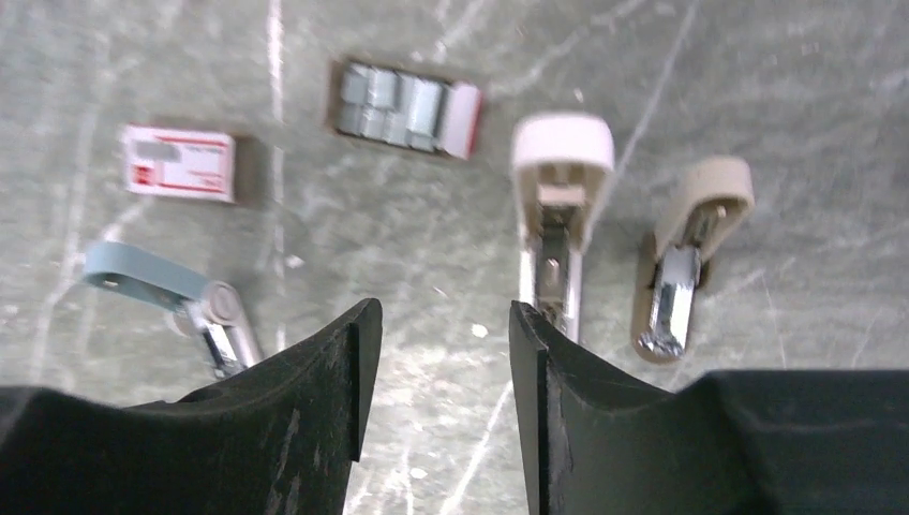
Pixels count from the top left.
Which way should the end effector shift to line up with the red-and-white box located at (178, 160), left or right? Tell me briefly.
Left, no doubt.
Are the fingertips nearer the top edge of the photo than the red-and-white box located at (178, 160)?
No.
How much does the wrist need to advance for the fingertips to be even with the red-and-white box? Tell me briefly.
About 11.9 centimetres.
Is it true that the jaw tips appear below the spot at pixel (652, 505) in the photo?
No.
